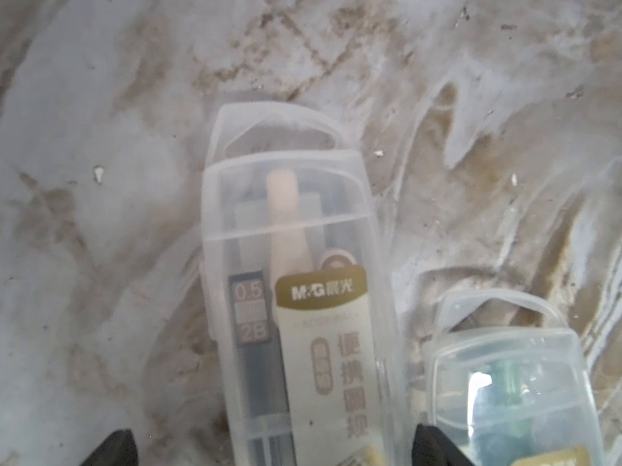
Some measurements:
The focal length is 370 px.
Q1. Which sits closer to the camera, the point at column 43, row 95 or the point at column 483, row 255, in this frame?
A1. the point at column 43, row 95

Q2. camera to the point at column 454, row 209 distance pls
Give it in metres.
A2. around 0.110 m

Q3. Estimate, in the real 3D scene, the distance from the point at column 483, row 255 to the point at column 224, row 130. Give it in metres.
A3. around 0.081 m

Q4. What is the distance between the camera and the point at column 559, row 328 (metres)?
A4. around 0.114 m

